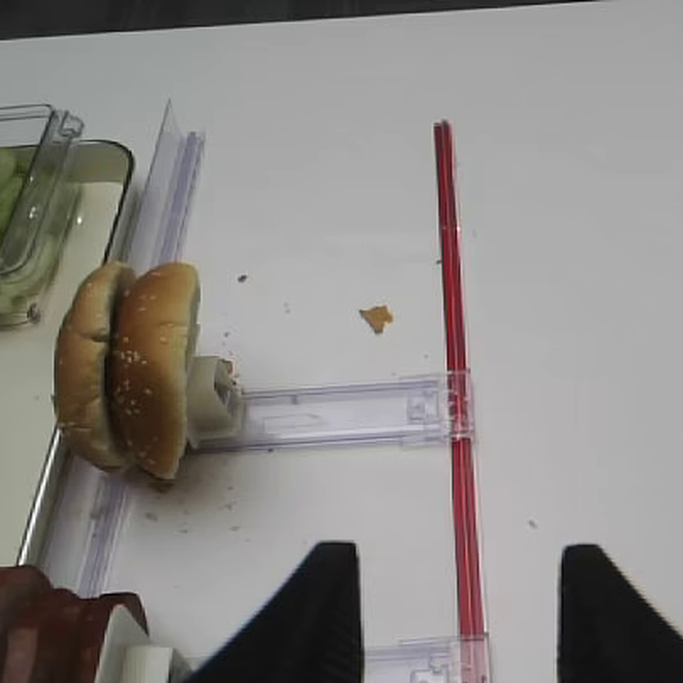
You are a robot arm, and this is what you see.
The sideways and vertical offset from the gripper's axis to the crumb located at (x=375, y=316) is 4.4 cm to the left and 6.2 cm down.
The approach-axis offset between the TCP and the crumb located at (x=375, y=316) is 31.5 cm.
